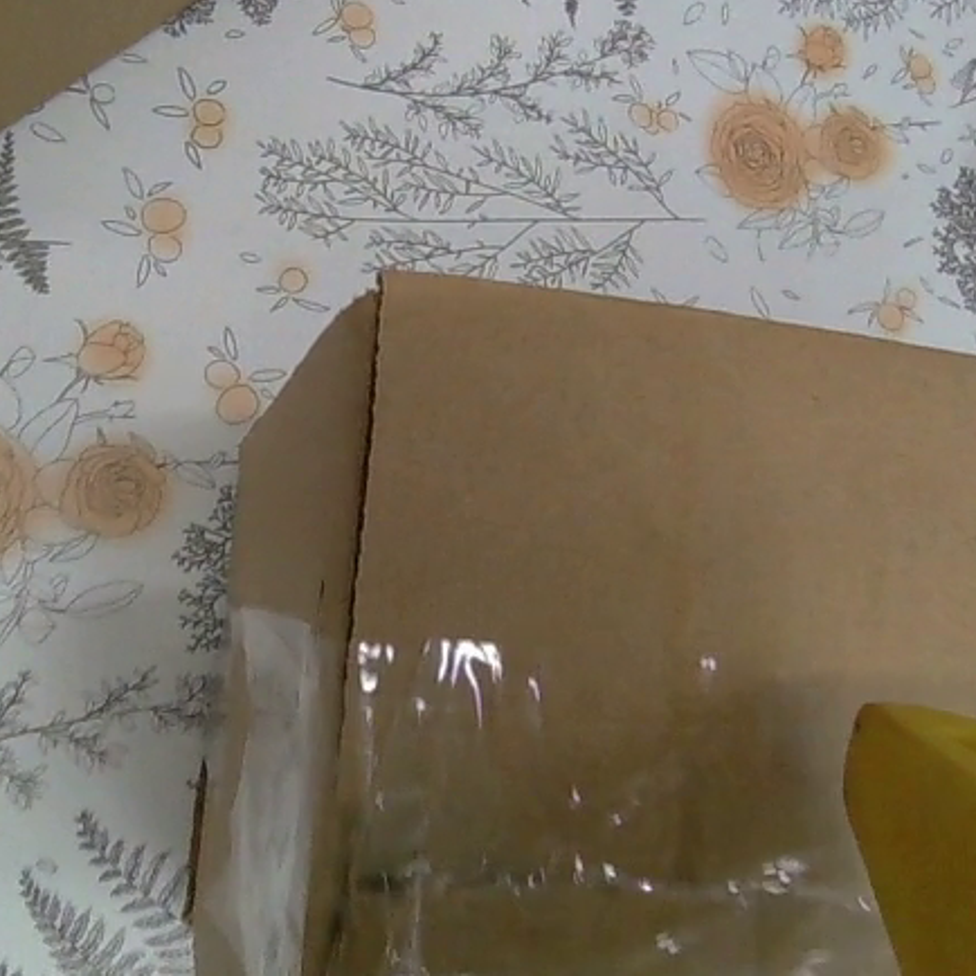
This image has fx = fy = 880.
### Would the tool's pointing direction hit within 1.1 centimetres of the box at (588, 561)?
No.

